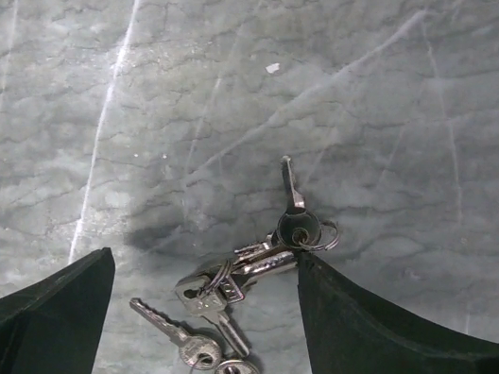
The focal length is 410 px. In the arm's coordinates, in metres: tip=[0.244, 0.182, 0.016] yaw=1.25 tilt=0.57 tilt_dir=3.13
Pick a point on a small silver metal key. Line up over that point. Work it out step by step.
Small silver metal key: pixel (206, 306)
Going straight down, the gripper lands at: (207, 249)
Error right in the image ≈ 0.000 m
Error up in the image ≈ -0.024 m
Image right, in the arm's axes = (cos(yaw), sin(yaw)) = (cos(1.25), sin(1.25)) = (0.315, 0.949)
Image up, in the arm's axes = (-sin(yaw), cos(yaw)) = (-0.949, 0.315)
Move = error right × image right + error up × image up = 0.000 × (0.315, 0.949) + (-0.024) × (-0.949, 0.315) = (0.023, -0.008) m
Target = tip + move = (0.244, 0.182) + (0.023, -0.008) = (0.267, 0.174) m
Distance to move = √(0.023² + (-0.008)²) = 0.024 m
Already lined up (within 0.02 m)? 0.024 ≥ 0.02, so no
